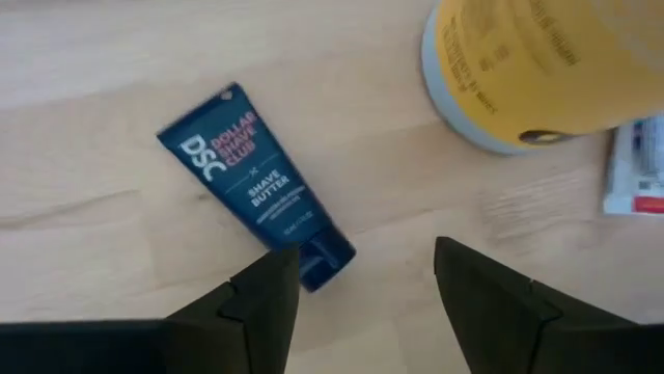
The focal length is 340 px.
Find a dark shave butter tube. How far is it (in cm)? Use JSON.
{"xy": [220, 139], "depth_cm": 15.1}
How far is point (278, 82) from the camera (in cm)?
17.2
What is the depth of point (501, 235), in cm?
18.7
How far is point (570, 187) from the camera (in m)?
0.20
